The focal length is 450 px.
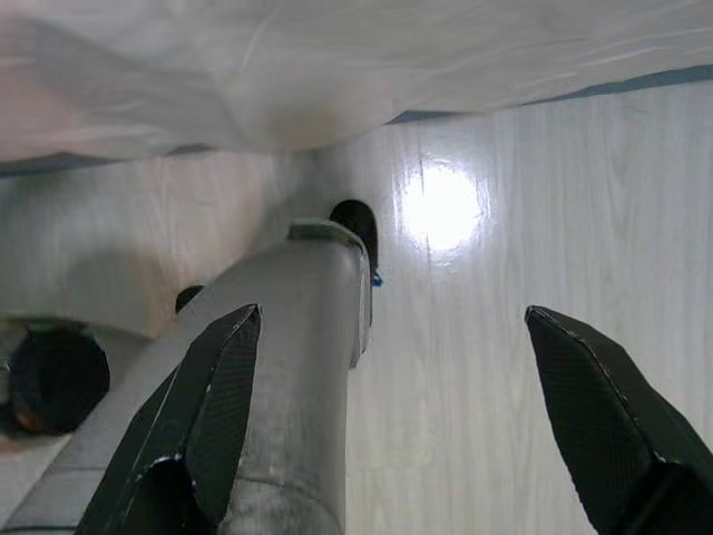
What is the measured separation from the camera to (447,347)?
64.3 centimetres

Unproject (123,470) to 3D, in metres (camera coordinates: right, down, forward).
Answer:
(-0.033, 0.029, 0.066)

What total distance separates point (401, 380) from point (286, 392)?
0.55 meters

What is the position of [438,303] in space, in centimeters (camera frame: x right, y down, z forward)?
(11.6, 5.1, 64.0)

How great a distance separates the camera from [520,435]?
2.104 feet

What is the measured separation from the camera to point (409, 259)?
63.8 cm

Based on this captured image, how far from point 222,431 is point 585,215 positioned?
62.4 centimetres

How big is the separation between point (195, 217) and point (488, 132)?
0.41 metres

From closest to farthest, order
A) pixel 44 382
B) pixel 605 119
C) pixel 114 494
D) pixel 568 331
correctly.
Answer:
pixel 114 494, pixel 568 331, pixel 44 382, pixel 605 119

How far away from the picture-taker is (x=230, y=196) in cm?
62.0

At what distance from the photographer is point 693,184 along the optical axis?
0.58 metres

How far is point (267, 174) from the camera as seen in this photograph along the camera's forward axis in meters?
0.61

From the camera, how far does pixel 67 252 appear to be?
64.9 cm

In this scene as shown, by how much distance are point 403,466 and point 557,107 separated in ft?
1.76

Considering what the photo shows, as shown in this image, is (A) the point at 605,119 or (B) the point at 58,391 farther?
(A) the point at 605,119

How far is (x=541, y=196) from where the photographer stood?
60.8 cm

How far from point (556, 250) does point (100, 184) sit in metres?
0.64

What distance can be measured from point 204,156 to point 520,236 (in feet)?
1.46

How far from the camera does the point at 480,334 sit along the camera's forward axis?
0.64 m

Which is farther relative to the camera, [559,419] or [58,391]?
[58,391]

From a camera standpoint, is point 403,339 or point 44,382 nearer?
point 44,382

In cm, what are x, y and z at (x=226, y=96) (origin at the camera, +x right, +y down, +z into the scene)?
(-8.7, -11.6, 31.0)

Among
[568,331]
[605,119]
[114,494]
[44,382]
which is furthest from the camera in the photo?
[605,119]
